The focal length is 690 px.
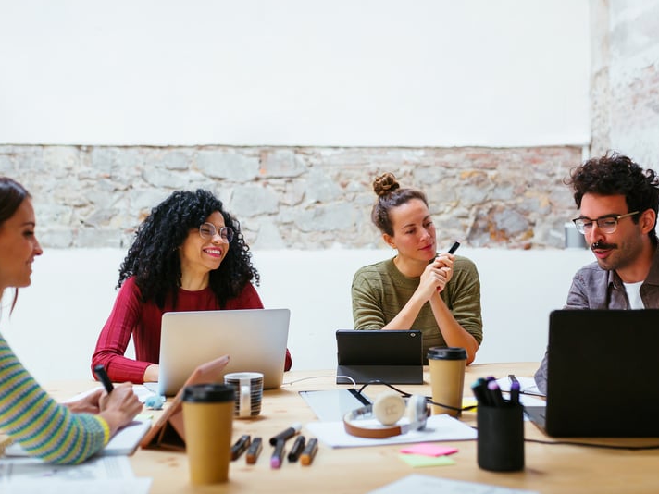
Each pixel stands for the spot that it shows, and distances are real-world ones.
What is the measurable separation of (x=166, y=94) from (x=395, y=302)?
1.86 m

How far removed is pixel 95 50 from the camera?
149 inches

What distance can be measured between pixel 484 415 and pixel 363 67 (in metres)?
3.01

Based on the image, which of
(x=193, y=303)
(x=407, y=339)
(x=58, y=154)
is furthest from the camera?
(x=58, y=154)

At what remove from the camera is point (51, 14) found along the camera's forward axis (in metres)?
3.78

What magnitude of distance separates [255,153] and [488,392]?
2.84m

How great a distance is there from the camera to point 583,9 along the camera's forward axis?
4.04m

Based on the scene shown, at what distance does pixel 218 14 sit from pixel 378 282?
76.5 inches

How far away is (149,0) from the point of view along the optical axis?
3.83 m

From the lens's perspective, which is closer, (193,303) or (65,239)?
(193,303)

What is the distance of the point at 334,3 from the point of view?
154 inches

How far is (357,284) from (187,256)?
700mm

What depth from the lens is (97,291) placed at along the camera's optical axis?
3.73 meters

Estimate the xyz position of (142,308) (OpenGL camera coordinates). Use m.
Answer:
(-0.67, -0.22, -2.52)

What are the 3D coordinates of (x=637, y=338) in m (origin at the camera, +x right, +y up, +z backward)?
(0.60, -0.18, -1.34)

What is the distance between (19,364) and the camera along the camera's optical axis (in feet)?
4.19

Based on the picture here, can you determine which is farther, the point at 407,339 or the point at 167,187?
the point at 167,187

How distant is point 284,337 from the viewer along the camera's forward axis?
1.94m

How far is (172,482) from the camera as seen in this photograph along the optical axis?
1.18 metres

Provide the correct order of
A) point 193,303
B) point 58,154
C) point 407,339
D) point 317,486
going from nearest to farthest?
point 317,486 → point 407,339 → point 193,303 → point 58,154

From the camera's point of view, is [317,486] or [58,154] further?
[58,154]

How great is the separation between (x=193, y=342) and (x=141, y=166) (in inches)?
86.7

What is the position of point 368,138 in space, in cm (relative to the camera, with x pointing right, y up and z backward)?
(22, 62, -392)
